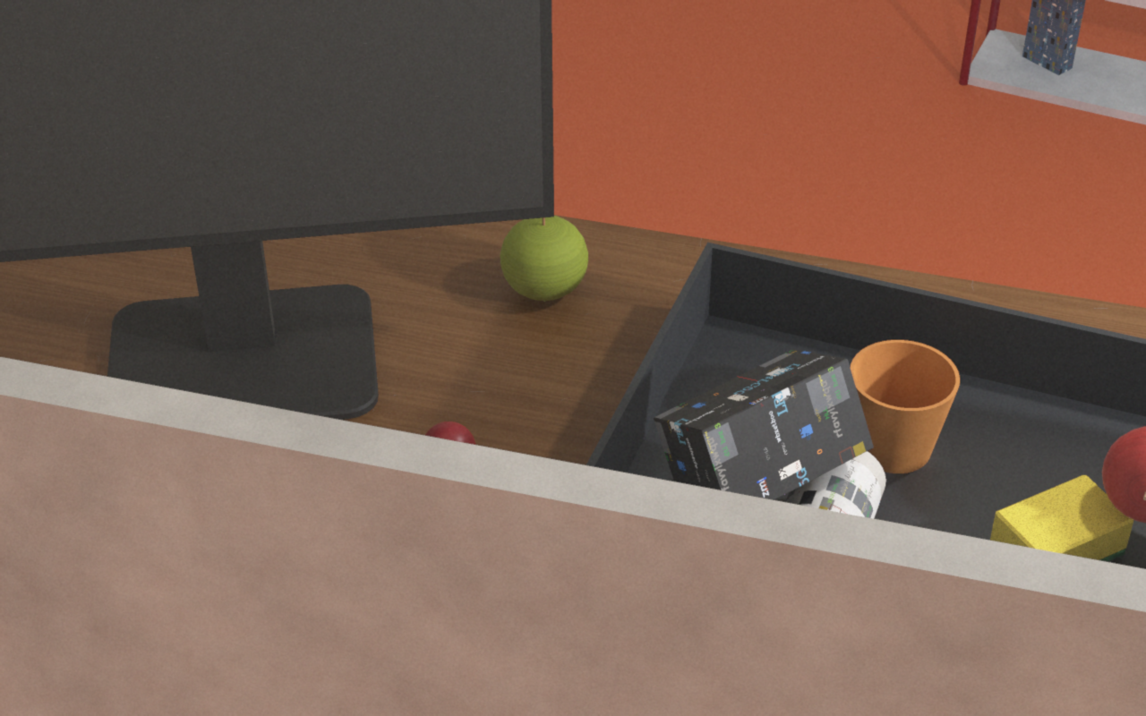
Of the spot at column 354, row 661 and the monitor at column 264, row 162, is the latter farther from the camera?
[A] No [B] Yes
B
Of the box at column 767, row 427 and the spot at column 671, row 369, is the latter farther from the camera?
[A] No [B] Yes
B
Next, the distance between the box at column 767, row 427 and the cup at column 904, row 387.
[A] 0.76 metres [B] 0.40 metres [C] 0.21 metres [D] 1.45 metres
C
Let me know the depth of the spot at column 75, row 137.
[A] 2.05 metres [B] 0.91 metres [C] 1.36 metres
C
Measure how far the spot at column 75, row 137 and the sponge at column 1066, row 522 are from each other.
[A] 1.29 metres [B] 0.78 metres
B
